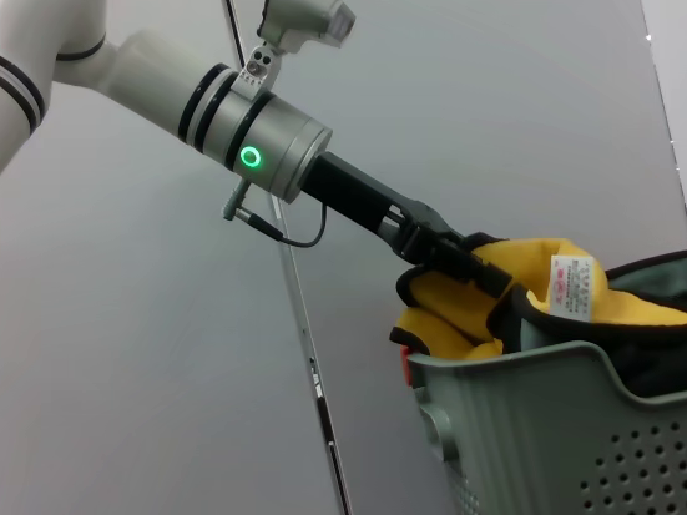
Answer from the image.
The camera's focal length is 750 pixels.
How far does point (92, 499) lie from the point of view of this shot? 65.7 cm or so.
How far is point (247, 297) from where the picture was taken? It's roughly 68.4 cm from the lens.
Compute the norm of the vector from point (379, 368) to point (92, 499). Roughly 27.1 cm.
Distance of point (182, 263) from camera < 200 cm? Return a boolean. True
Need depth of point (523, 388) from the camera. About 39.5 cm.
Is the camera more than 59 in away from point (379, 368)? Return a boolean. False
